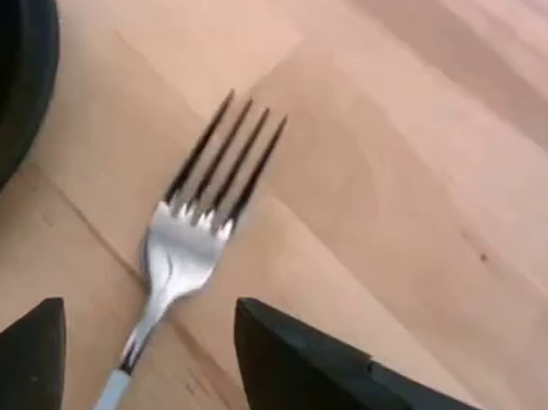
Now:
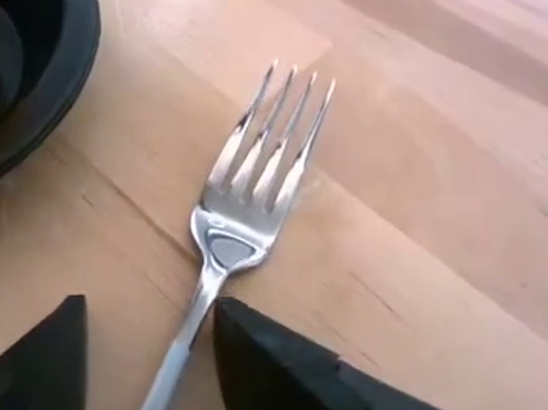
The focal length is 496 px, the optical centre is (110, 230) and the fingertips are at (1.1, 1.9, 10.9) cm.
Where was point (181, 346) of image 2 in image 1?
[122, 370]
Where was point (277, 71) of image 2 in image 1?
[237, 99]
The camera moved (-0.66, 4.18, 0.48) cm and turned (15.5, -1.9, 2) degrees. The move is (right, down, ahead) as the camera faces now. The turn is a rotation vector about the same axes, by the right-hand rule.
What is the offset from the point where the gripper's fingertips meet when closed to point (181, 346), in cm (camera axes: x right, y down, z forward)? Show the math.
In image 1: (122, 370)
Lens distortion: small
Without the rotation = (122, 370) rotated by (-15.5, 1.9, -2) degrees = (149, 531)
Shift in y = 531 - 346 = 185 px
Pixels from centre = 531 - 230 = 301 px
Depth = (focal length × move down - pixels from centre × move ahead) / shift = (496 × 4.18 - 301 × 0.48) / 185 = (2073.28 - 144.48) / 185 = 1928.8 / 185 = 10.4 cm
Right of the camera = (x - centre x) × depth / focal length = (181 - 110) × 10.4 / 496 = 1.5 cm
Down from the camera = (y - centre y) × depth / focal length = (346 - 230) × 10.4 / 496 = 2.4 cm
From the fingertips = (right, down, depth) - fingertips = (1.5, 2.4, 10.4) - (1.1, 1.9, 10.9) = (0.4, 0.5, -0.5) cm
Between the fingers? yes
